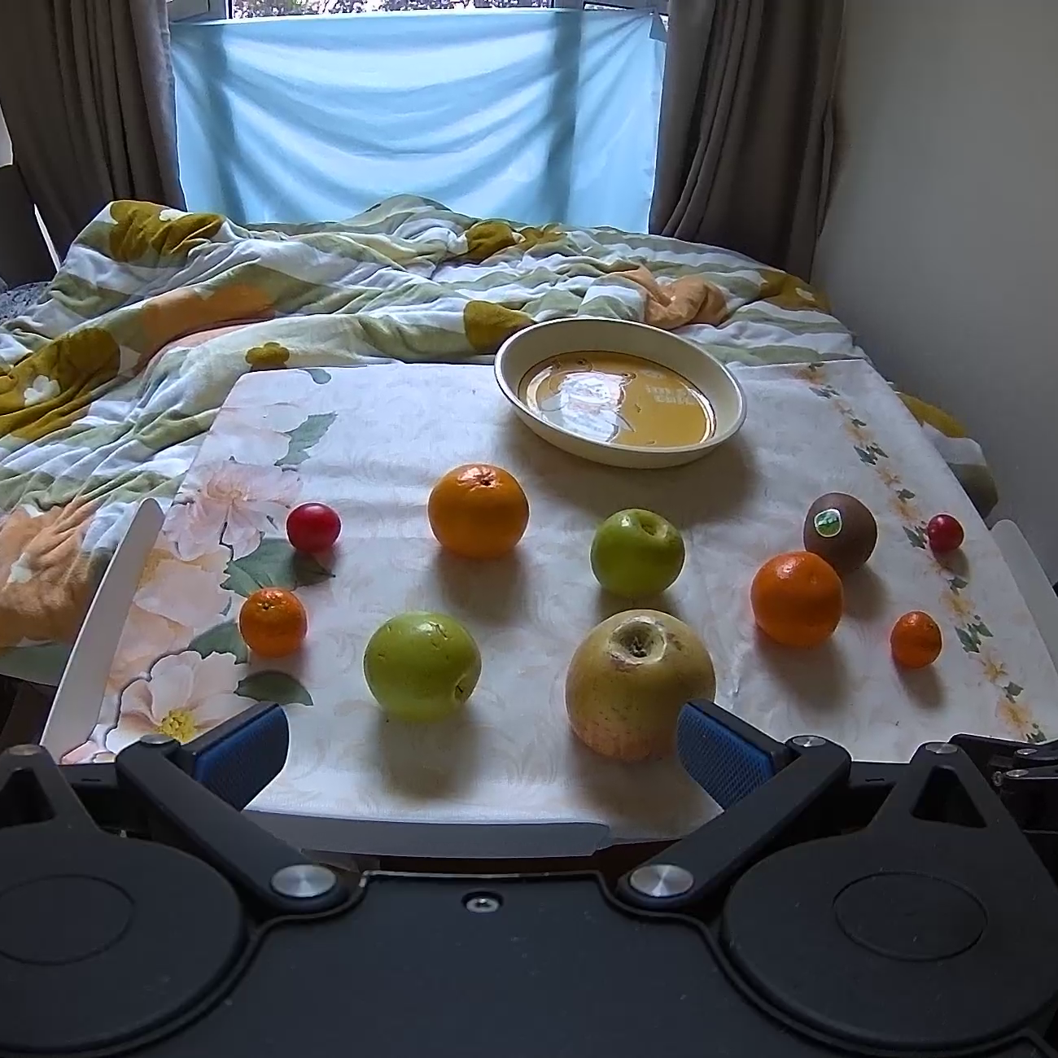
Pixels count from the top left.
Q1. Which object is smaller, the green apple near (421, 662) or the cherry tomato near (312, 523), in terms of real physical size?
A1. the cherry tomato

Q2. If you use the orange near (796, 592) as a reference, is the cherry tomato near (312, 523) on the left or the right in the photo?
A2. left

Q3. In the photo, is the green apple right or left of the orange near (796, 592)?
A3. left

